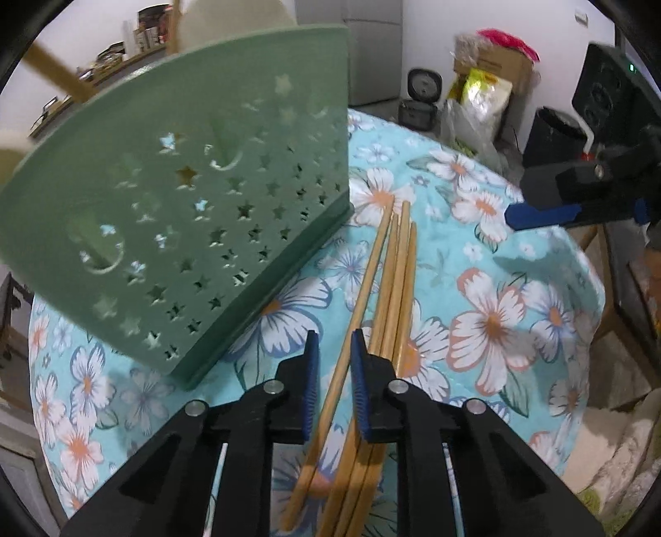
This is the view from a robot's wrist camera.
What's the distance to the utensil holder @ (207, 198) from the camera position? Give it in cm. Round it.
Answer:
9 centimetres
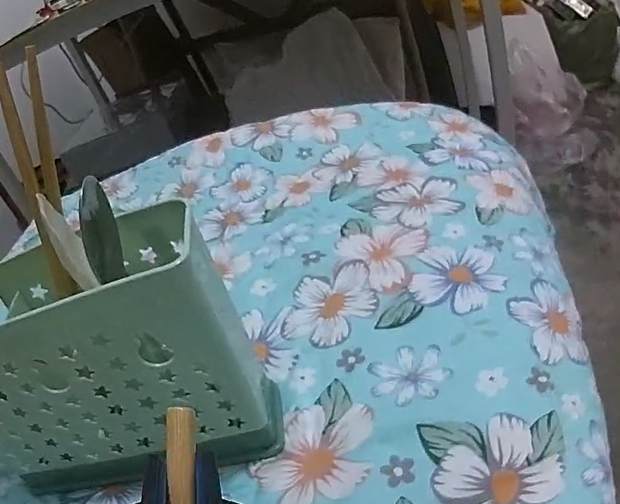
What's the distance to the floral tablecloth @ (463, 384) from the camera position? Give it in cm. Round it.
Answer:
27 centimetres
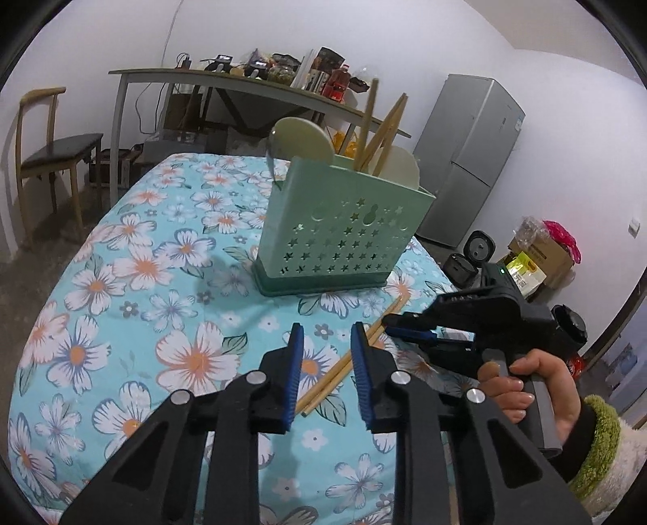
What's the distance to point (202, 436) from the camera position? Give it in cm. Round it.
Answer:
6 centimetres
